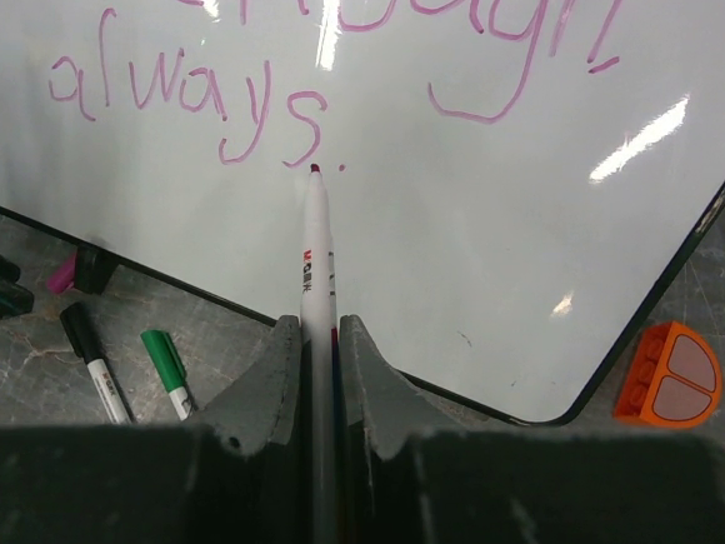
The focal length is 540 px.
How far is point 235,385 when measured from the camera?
3.74 inches

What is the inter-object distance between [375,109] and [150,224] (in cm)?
15.2

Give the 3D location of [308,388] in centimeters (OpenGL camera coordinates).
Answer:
(-1.2, -2.5, -11.6)

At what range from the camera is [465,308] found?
0.292 m

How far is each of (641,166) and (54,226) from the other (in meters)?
0.329

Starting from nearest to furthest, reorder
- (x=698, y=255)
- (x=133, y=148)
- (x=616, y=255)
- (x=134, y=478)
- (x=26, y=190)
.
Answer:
1. (x=134, y=478)
2. (x=616, y=255)
3. (x=133, y=148)
4. (x=26, y=190)
5. (x=698, y=255)

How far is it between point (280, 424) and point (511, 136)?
0.204m

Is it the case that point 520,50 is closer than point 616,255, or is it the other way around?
point 520,50

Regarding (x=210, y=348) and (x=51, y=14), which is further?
(x=210, y=348)

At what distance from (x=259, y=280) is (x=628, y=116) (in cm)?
20.4

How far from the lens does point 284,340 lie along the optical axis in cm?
12.1

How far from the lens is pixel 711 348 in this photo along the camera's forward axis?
0.362 m

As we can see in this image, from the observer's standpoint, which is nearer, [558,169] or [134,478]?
[134,478]

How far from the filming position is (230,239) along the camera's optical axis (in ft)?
1.004

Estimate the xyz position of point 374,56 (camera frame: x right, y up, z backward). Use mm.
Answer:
(5, 98, -245)

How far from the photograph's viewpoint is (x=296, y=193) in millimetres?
284

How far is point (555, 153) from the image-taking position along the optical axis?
0.247 metres

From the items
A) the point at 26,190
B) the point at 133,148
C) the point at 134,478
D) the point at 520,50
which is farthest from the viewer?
the point at 26,190

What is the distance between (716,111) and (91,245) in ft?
1.085

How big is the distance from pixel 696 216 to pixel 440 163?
4.51 inches

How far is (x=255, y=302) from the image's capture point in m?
0.322

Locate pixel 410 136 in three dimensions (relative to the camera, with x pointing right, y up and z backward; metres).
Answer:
(0.023, 0.064, -0.258)

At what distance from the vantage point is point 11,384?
12.98 inches
